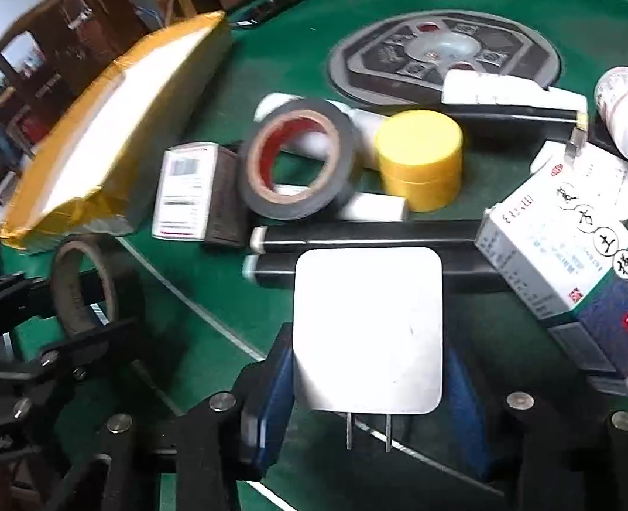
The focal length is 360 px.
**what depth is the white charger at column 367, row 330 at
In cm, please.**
The depth is 10.6 cm.

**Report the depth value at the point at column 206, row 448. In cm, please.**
Depth: 6.7 cm.

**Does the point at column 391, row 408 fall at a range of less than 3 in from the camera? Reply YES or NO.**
NO

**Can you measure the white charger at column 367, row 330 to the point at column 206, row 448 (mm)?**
roughly 59 mm

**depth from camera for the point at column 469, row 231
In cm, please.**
I'd say 13.5 cm.

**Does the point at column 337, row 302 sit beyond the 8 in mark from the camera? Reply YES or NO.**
NO

